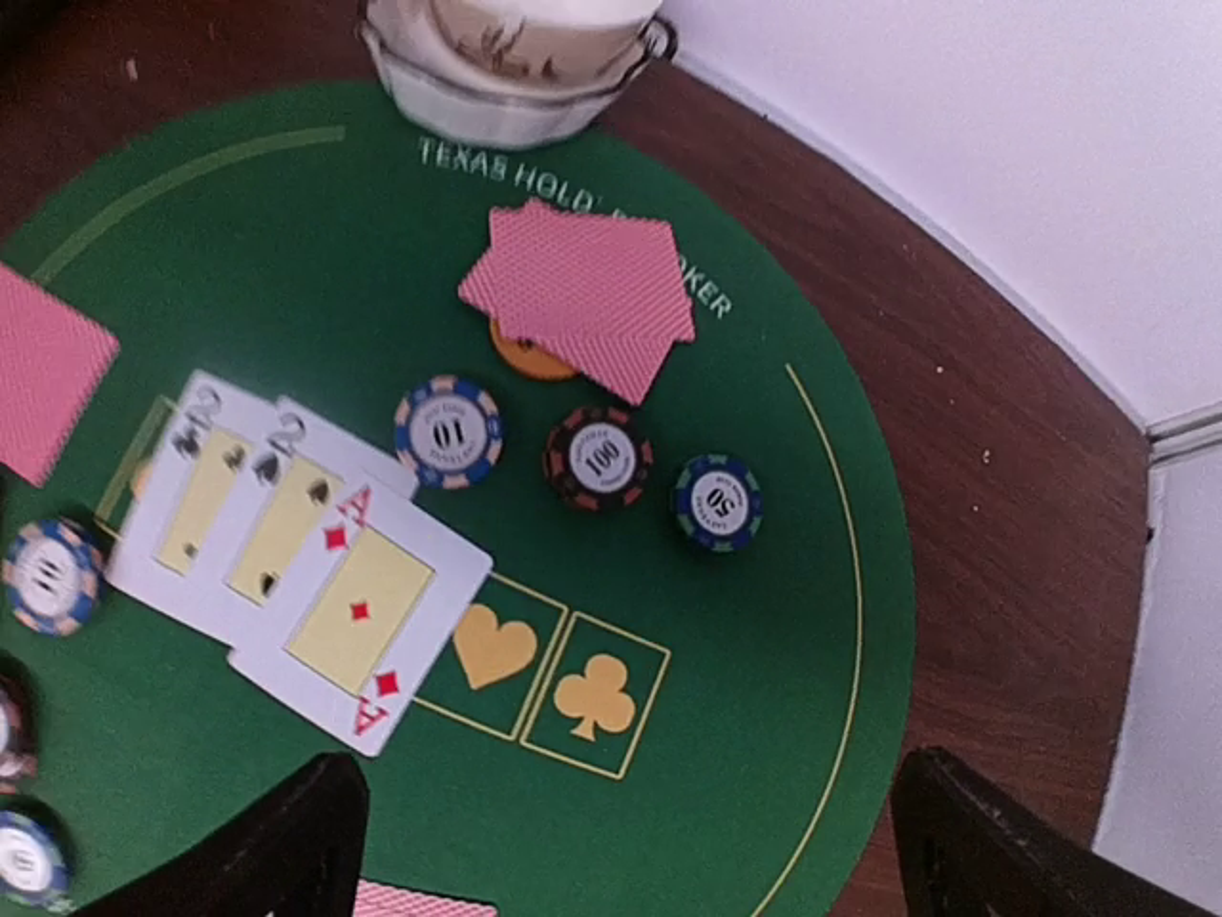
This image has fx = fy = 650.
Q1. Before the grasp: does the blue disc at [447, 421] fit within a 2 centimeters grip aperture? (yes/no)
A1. no

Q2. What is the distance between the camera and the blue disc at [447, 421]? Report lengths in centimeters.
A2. 22.9 centimeters

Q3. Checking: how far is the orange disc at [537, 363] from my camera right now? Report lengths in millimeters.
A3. 256 millimeters

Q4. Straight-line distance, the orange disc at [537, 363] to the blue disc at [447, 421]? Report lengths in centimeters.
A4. 4.7 centimeters

